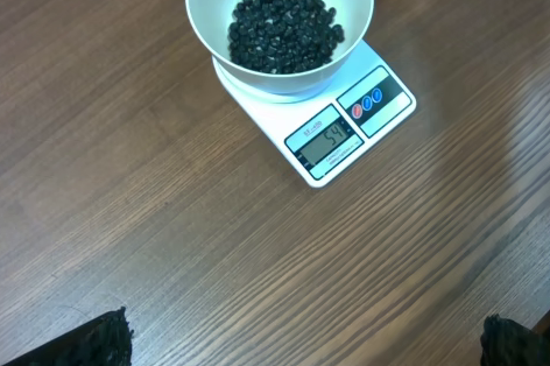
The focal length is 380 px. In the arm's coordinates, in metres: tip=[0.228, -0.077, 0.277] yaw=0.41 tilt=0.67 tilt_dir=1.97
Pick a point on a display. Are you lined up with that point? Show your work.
Display: pixel (332, 136)
Spot straight below the gripper: (309, 296)
Gap right in the image ~ 0.023 m
Gap up in the image ~ 0.162 m
Image right, in the arm's axes = (cos(yaw), sin(yaw)) = (cos(0.41), sin(0.41)) = (0.917, 0.399)
Image up, in the arm's axes = (-sin(yaw), cos(yaw)) = (-0.399, 0.917)
Move = gap right * image right + gap up * image up = 0.023 * (0.917, 0.399) + 0.162 * (-0.399, 0.917) = (-0.044, 0.158) m
New position = tip + move = (0.228, -0.077) + (-0.044, 0.158) = (0.184, 0.081) m
Length of the move = sqrt((-0.044)**2 + 0.158**2) = 0.164 m
Lined up (within 0.02 m)? 0.164 >= 0.02, so no
